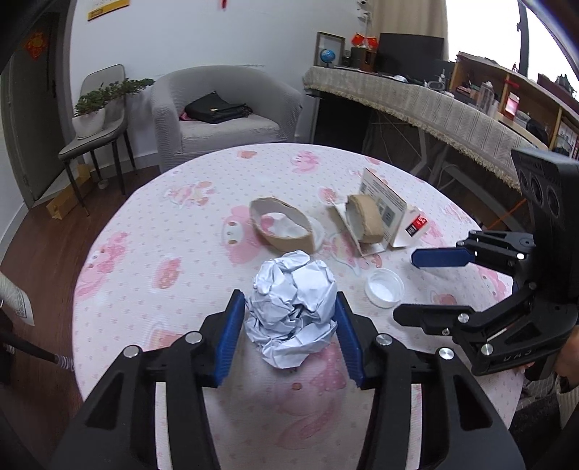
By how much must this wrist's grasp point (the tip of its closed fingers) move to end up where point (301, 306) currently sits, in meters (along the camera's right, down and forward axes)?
(0.007, -0.003, -0.030)

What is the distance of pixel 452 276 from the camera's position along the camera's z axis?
0.175 metres

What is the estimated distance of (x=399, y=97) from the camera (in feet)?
2.469

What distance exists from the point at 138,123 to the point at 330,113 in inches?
51.87

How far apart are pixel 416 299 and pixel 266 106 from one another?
3.841 ft

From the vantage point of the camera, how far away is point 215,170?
268mm

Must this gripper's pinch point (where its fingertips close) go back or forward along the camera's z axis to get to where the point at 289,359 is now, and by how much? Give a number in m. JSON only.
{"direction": "back", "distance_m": 0.038}

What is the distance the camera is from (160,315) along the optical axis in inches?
4.94

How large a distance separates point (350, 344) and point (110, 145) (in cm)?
177.1

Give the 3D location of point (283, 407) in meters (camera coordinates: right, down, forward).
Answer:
(-0.002, 0.092, 0.096)

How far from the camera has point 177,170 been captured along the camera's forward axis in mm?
266

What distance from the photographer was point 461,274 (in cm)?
17.8

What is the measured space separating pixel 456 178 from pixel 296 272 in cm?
115.8

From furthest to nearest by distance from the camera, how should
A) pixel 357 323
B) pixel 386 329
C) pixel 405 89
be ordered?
pixel 405 89 > pixel 386 329 > pixel 357 323

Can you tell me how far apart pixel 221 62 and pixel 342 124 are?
3.109ft

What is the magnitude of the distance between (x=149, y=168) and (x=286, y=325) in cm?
164.7

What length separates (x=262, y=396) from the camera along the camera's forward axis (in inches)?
3.93

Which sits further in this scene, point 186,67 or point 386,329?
point 186,67

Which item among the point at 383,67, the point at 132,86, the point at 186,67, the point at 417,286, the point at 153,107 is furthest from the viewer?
the point at 383,67

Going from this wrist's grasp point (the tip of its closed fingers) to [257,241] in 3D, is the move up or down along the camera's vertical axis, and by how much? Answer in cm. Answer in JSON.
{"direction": "up", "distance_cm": 3.3}

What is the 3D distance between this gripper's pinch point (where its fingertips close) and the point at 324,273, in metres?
0.031

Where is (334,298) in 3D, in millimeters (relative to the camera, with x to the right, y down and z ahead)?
(24, 30, 110)

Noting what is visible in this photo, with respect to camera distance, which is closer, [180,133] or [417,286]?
[417,286]

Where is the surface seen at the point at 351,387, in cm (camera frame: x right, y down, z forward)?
(3.8, 8.7, 10.6)

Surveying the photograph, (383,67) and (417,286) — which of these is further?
(383,67)

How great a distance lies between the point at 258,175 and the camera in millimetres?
269

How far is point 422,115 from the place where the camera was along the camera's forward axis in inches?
26.87
